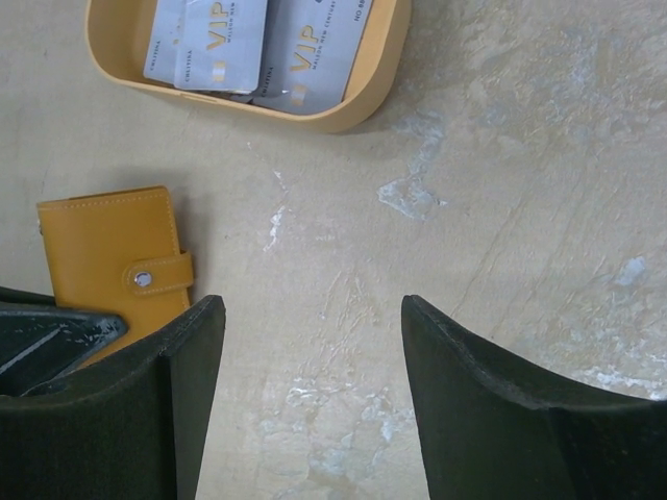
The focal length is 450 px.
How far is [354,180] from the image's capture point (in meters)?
0.26

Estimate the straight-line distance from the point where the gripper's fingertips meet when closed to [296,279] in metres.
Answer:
0.13

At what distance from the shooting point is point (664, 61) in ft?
0.69

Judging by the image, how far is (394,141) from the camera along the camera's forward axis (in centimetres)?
25.3

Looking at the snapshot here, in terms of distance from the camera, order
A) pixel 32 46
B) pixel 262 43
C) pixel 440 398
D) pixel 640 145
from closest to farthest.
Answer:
pixel 440 398
pixel 640 145
pixel 262 43
pixel 32 46

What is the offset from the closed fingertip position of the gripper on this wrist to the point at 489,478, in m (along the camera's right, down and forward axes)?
(0.033, 0.021, -0.074)

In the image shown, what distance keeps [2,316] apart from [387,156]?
0.732 feet

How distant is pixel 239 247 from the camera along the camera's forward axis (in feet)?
0.94

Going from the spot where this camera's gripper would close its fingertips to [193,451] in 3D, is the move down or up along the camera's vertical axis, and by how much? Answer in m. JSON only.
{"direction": "down", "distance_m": 0.032}

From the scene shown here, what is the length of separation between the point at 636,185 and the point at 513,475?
200 mm

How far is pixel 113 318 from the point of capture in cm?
26.3

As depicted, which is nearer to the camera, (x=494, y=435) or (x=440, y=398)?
(x=494, y=435)

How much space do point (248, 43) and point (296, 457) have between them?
24.7cm

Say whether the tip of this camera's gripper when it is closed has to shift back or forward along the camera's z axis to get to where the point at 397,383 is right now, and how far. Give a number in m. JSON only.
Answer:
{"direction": "forward", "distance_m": 0.107}

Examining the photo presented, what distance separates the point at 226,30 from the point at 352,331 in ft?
0.61

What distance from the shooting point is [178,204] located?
0.30 m

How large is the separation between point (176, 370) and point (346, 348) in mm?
177

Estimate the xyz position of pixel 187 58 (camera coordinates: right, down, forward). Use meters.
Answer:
(-0.086, -0.113, 0.264)

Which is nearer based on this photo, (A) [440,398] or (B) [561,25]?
(A) [440,398]

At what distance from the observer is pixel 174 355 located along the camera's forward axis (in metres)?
0.10

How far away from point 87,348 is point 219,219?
110 millimetres

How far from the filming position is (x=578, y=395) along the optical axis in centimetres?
7.0

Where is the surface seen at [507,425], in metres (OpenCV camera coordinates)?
(0.026, 0.026, 0.068)

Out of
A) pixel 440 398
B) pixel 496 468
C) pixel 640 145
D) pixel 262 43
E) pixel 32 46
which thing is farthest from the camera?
pixel 32 46

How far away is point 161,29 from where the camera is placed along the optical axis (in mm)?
272

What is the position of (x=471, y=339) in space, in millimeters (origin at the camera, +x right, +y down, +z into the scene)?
(31, 20, 104)
